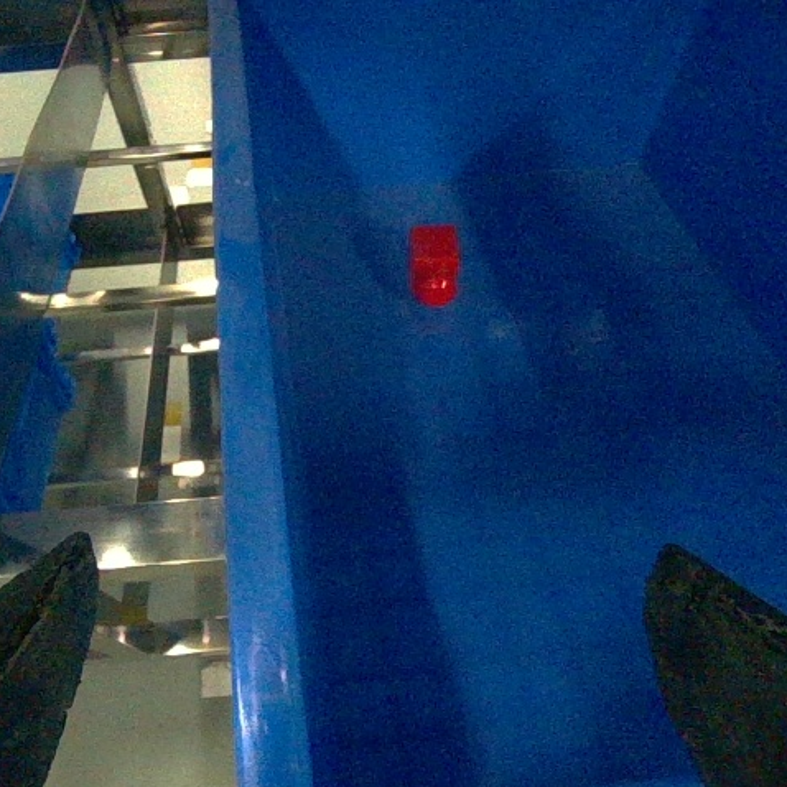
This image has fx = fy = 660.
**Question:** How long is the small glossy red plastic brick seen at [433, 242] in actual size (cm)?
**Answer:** 5.8

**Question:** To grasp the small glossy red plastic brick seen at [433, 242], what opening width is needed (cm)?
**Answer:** 3.3

